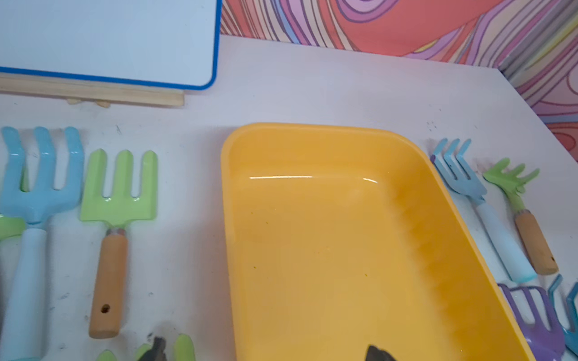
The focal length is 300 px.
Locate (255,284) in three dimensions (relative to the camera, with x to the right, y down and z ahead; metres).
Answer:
(-0.034, 0.097, 0.292)

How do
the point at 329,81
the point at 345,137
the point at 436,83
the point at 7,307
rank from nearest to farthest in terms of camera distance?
1. the point at 7,307
2. the point at 345,137
3. the point at 329,81
4. the point at 436,83

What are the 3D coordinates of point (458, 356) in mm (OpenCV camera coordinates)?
(170, 168, 312)

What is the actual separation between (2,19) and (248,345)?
362 millimetres

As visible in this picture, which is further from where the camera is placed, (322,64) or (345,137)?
(322,64)

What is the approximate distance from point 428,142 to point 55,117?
1.735 ft

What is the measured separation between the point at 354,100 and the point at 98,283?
0.441 m

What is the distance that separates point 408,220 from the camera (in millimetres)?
387

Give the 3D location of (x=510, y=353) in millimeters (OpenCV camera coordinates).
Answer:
(198, 146, 281)

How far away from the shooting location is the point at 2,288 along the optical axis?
22.2 cm

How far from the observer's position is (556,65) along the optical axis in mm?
715

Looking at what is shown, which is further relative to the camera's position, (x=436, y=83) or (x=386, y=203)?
(x=436, y=83)

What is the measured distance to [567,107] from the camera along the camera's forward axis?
2.276 ft

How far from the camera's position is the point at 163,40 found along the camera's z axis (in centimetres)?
31.2

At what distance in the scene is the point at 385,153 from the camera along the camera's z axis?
0.394 meters

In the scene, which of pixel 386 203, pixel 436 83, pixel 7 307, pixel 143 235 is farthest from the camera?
pixel 436 83

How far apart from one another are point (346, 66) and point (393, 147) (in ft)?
0.802

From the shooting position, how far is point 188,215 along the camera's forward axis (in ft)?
1.019

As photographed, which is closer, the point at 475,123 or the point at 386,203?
the point at 386,203

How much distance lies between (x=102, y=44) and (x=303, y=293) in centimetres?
31.5

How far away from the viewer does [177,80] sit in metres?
0.343

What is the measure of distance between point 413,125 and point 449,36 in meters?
0.277

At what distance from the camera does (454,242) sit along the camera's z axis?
33.8 centimetres
